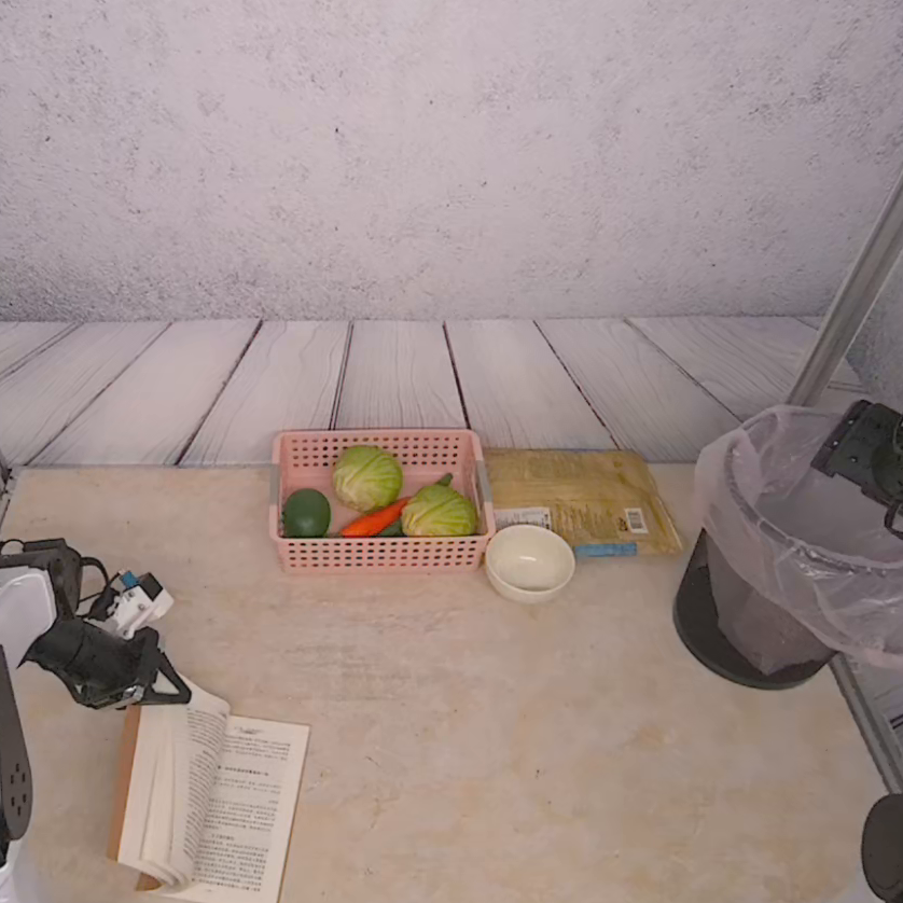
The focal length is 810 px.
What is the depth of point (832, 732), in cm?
95.4
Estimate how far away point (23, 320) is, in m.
1.076
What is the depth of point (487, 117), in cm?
89.0
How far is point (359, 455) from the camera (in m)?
1.150
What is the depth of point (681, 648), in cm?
103.2
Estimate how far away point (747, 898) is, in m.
0.836
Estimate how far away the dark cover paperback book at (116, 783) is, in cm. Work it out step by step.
Real size ≈ 14.8 cm
Endpoints: (108, 859), (125, 707)
Apparent size = √((125 − 108)² + (859 − 707)²) = 153 px
Distance from the camera = focal length × real size / apparent size = 810 × 14.8 / 153 = 78.4 cm
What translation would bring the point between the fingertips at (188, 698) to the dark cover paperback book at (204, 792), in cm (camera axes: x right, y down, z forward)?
2.9, 8.2, -6.7
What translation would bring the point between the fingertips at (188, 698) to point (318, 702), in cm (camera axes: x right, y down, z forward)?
14.2, 2.2, 8.5
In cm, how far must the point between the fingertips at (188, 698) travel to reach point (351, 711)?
20.0
